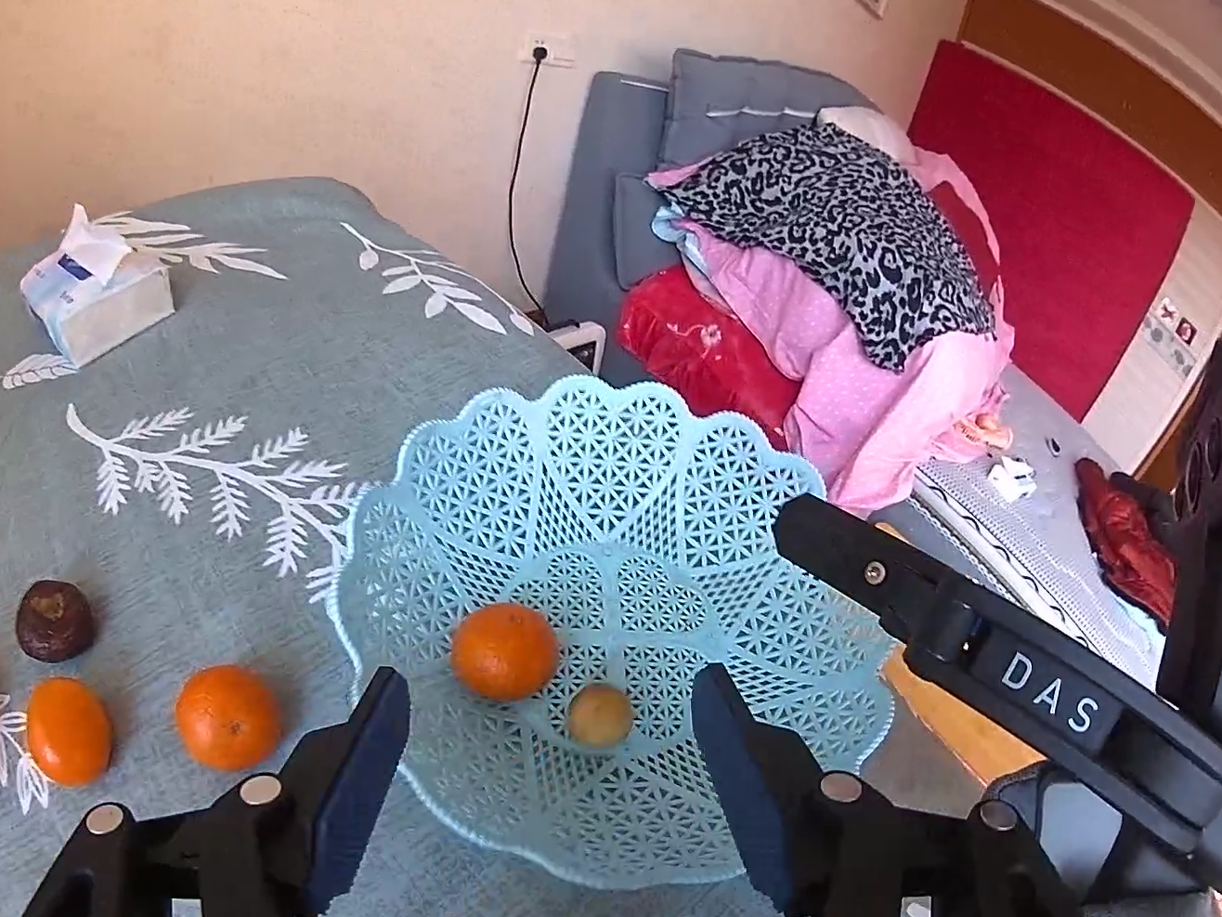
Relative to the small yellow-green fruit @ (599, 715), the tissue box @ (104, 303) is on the left in the image.
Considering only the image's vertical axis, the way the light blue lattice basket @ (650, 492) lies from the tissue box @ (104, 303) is down.
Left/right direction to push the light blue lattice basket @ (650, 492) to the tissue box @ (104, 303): left.
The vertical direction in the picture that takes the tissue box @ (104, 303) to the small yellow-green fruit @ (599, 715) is down.
